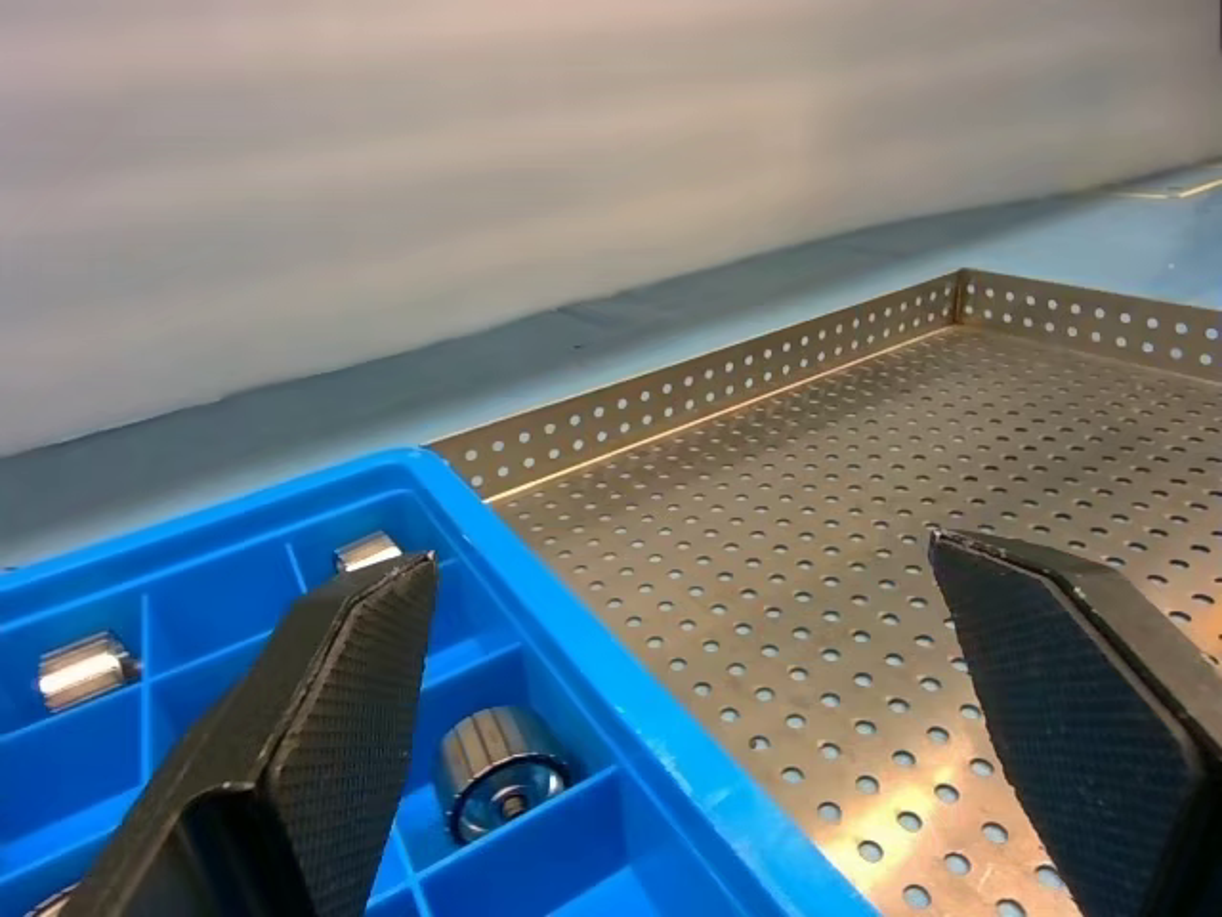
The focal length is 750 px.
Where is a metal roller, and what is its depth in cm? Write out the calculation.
Position in the image: (503, 763)
Endpoints: (438, 795), (552, 737)
Span in the image = √((552 - 438)² + (795 - 737)²) = 128 px
Physical span ≈ 3.1 cm
Depth = focal length × physical span / span in the image = 750 × 3.1 / 128 = 18.2 cm
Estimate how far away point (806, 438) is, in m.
0.405
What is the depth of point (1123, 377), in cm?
42.7
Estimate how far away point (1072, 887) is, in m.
0.077
